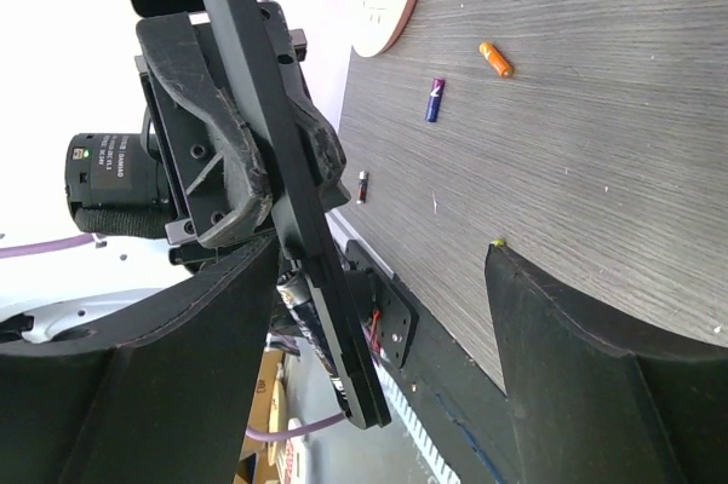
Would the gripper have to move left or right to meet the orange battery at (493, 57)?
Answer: Right.
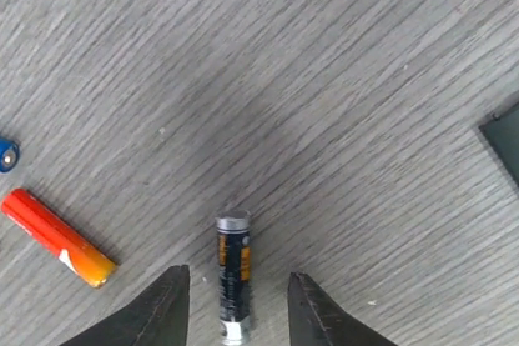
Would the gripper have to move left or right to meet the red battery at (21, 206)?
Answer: Left.
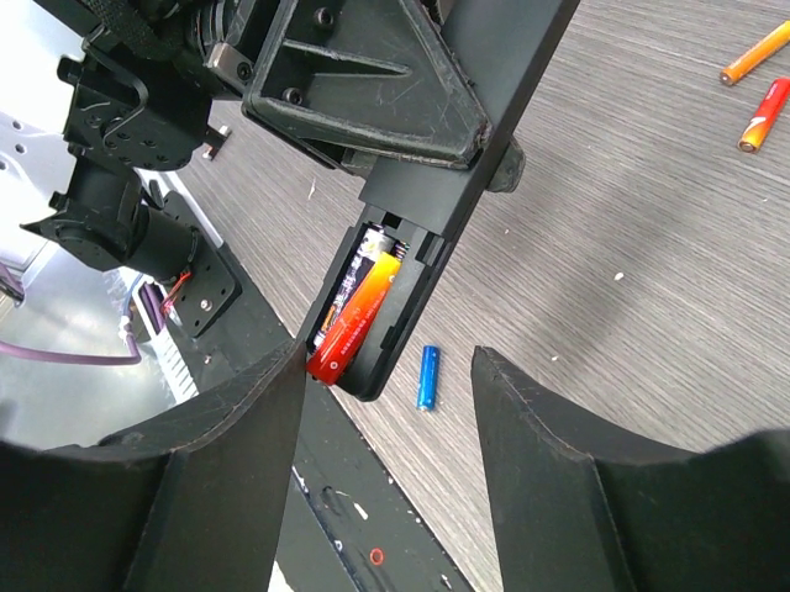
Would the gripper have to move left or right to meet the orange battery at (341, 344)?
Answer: Left.
